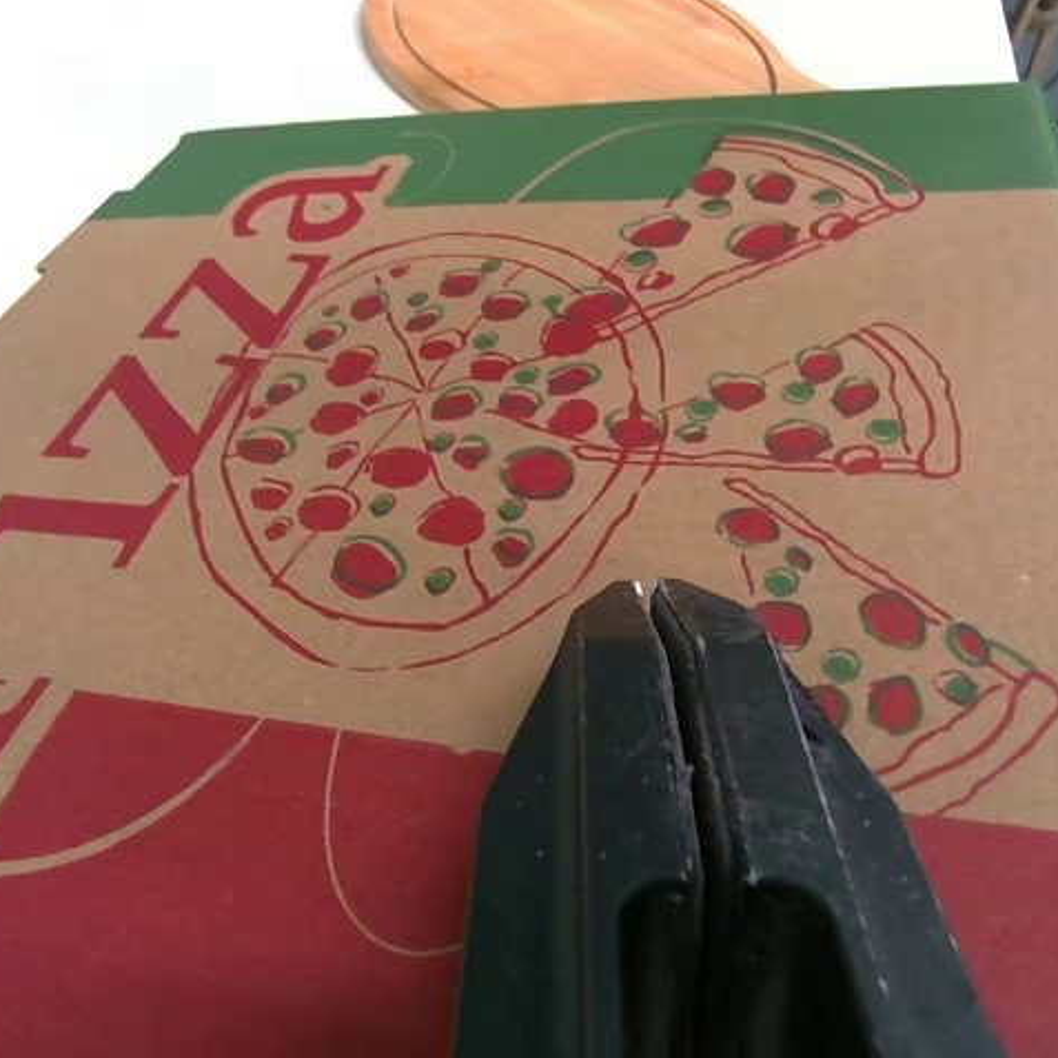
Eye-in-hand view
Trimming the image upward from its lower edge, which of the round wooden peel or the pizza is the first to be trimmed off?
The pizza.

Putting the pizza into the spot the round wooden peel currently occupies means moving it which way in the image, left or right?
Left.

Which thirds line would the pizza have to cross the centre of the frame to reach: left or right?
Left.

Suppose a cable pulls the round wooden peel and the pizza toward the lens at the same speed. Does the pizza arrive first?
Yes.

Suppose a person claims the pizza is farther from the lens than the round wooden peel. Is that person right or wrong?
Wrong.

Suppose the image is a map with north at the top. Is the round wooden peel north of the pizza?
Yes.

